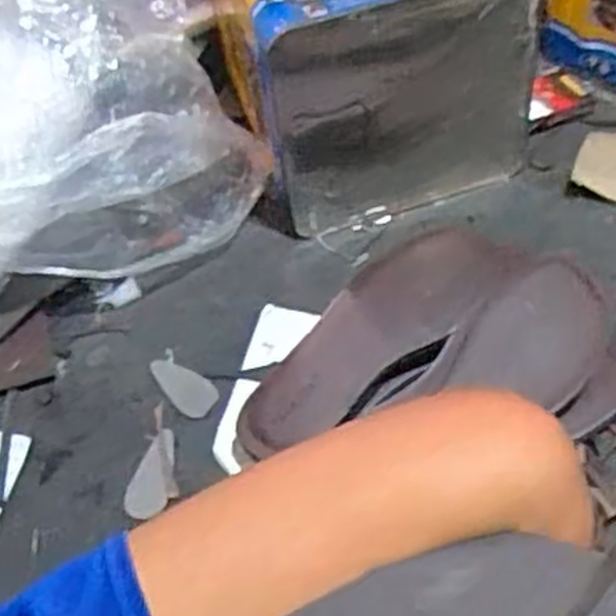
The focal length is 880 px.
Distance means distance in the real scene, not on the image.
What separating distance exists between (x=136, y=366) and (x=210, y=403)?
0.252 ft

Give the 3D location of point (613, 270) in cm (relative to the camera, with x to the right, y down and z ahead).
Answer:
(27.3, -3.4, 77.8)

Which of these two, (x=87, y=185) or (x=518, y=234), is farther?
(x=518, y=234)

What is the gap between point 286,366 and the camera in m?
0.691

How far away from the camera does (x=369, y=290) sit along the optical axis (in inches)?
27.90

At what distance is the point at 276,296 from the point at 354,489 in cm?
38.3

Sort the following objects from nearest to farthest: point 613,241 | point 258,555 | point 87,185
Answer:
point 258,555 → point 87,185 → point 613,241

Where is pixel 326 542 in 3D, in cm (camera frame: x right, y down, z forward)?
(0.9, 10.9, 41.7)

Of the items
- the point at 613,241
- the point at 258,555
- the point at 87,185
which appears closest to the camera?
the point at 258,555

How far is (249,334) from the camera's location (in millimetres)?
780

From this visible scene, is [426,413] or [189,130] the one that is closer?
[426,413]

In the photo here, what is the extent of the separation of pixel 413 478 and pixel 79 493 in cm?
38.3

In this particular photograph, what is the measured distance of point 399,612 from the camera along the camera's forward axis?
359mm

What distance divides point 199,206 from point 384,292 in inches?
9.26

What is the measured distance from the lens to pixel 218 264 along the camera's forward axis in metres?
0.812

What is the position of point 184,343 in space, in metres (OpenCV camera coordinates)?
(-0.109, 0.031, 0.782)

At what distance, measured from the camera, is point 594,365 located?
2.166ft

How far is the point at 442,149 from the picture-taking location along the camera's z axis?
0.866 meters

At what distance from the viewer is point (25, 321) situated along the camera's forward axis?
2.595 ft

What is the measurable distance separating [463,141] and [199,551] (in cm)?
54.9

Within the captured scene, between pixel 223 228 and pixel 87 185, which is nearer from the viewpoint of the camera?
pixel 87 185

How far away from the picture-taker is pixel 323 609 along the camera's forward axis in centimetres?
37.3

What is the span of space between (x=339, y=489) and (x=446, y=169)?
50.3 centimetres
